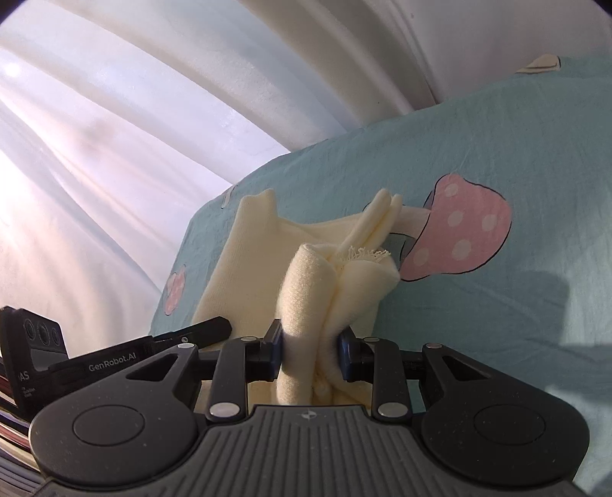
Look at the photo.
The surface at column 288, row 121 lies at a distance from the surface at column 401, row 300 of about 0.411 m.
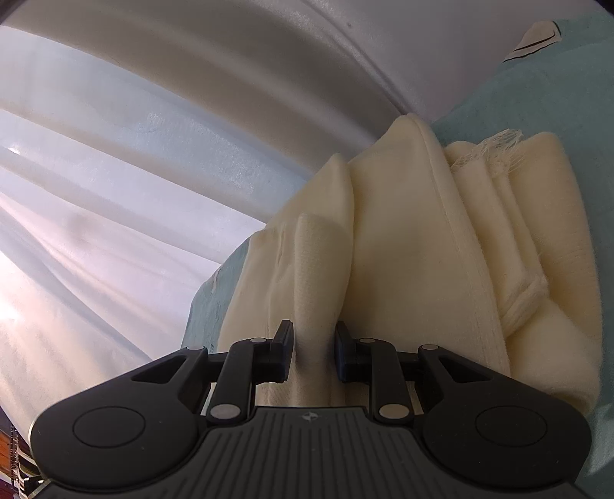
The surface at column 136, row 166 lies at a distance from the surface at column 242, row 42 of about 0.280 m.
